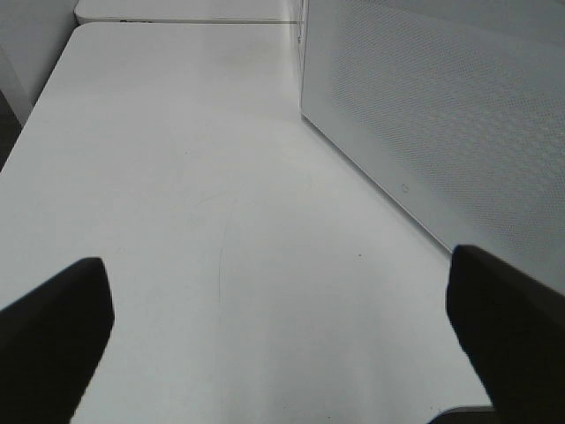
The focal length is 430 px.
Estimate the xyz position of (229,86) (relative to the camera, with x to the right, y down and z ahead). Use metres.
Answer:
(-0.070, -0.146, 0.597)

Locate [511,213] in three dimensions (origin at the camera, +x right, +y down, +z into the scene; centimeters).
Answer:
(17.6, 1.6, 33.5)

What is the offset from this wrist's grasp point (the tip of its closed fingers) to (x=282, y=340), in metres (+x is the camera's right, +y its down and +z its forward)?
(0.001, 0.092, 0.247)

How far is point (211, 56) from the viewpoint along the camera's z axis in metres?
0.641

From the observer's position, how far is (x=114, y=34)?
678 millimetres

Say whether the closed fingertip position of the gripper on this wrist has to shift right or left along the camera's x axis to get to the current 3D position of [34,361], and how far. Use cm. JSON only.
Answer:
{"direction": "left", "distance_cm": 4.7}

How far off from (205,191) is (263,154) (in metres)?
0.085

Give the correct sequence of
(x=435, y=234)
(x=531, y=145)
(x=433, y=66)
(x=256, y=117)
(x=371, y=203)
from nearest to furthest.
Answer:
(x=531, y=145), (x=433, y=66), (x=435, y=234), (x=371, y=203), (x=256, y=117)

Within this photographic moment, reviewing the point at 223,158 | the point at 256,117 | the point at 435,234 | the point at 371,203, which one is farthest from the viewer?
the point at 256,117

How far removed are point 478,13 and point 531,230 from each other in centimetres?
16.0

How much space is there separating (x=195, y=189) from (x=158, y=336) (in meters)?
0.164

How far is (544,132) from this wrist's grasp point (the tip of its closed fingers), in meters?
0.250

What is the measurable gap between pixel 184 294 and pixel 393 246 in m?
0.204

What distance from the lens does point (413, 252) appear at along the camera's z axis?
427 mm

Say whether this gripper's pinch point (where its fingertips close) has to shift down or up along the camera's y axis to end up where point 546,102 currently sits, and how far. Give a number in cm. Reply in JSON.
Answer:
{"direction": "up", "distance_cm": 8.9}

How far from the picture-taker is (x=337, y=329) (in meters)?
0.374

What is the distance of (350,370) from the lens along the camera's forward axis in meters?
0.352

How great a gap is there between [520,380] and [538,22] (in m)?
0.243

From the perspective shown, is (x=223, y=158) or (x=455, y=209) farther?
(x=223, y=158)

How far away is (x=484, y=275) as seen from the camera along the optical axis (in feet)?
0.344

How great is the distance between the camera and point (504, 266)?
0.107 m

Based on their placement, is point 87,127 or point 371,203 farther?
point 87,127

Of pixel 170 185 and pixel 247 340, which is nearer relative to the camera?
pixel 247 340

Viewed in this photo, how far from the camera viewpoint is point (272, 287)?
1.310 feet

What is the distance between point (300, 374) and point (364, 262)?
0.399ft

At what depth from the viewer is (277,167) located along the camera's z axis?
49.8 cm

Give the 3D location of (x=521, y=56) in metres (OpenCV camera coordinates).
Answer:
(0.153, -0.086, 0.280)
